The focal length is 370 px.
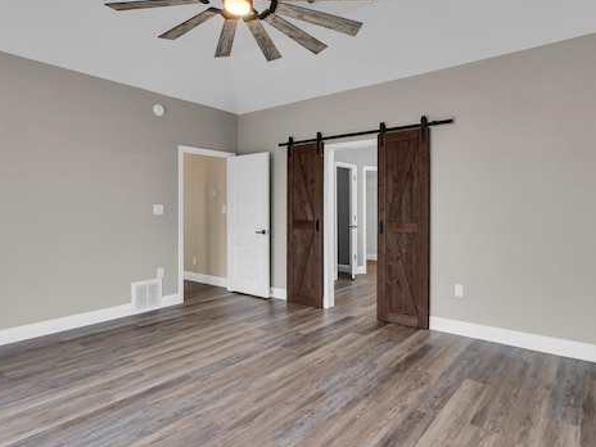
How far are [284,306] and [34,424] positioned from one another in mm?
2938

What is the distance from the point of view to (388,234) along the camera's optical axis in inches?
164

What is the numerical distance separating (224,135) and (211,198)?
4.02 ft

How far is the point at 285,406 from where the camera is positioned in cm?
252

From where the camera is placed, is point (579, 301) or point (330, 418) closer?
point (330, 418)

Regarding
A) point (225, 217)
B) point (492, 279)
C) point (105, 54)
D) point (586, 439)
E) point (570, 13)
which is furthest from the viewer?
point (225, 217)

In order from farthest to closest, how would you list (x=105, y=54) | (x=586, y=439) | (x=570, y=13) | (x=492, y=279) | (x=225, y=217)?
(x=225, y=217)
(x=105, y=54)
(x=492, y=279)
(x=570, y=13)
(x=586, y=439)

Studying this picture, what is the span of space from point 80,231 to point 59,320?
3.11 ft

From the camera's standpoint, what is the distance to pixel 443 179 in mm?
3763

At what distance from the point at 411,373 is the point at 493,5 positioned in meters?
3.15

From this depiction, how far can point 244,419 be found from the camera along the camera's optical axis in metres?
2.40

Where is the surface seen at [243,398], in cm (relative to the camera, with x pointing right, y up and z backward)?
(-36, -120, -265)

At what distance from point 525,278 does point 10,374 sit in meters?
4.41

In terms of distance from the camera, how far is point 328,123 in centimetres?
476

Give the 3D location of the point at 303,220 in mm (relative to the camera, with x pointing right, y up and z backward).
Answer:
(101, 51, -5067)

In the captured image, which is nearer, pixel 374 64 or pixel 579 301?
pixel 579 301

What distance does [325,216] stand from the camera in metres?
4.85

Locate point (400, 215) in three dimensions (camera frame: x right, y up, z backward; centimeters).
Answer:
(116, 10, -406)

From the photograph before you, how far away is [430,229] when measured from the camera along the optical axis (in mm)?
3860

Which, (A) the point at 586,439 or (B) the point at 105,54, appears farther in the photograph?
(B) the point at 105,54

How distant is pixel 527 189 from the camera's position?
3.22 m

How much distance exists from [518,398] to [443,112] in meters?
2.71

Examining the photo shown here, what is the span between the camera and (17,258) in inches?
156
